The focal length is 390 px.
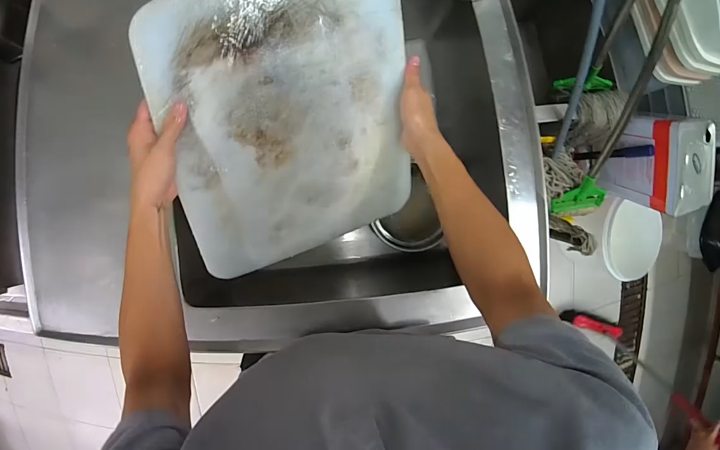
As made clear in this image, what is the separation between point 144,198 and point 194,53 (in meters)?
0.17

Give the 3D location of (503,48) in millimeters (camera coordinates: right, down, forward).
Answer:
(251, -284, 573)

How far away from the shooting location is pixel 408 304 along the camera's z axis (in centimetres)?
57.7

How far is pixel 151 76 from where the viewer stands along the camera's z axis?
13.85 inches

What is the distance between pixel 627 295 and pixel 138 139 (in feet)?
6.50

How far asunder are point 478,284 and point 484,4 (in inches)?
18.03

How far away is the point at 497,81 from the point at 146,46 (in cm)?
51.3

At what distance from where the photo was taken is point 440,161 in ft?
1.60

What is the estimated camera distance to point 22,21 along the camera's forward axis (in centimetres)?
45.4

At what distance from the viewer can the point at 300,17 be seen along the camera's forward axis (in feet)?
1.32

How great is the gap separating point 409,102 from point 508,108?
19.1 cm

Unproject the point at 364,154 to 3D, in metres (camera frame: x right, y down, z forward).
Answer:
(0.008, -0.101, 0.551)

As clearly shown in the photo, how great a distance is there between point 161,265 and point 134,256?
0.03 metres

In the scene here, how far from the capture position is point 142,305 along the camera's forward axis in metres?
0.38

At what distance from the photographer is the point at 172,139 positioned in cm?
38.6

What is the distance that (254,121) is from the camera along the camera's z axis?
0.44 m

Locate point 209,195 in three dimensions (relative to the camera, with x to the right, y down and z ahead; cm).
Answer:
(-18.8, -3.5, 46.0)

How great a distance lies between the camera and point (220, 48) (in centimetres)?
37.6
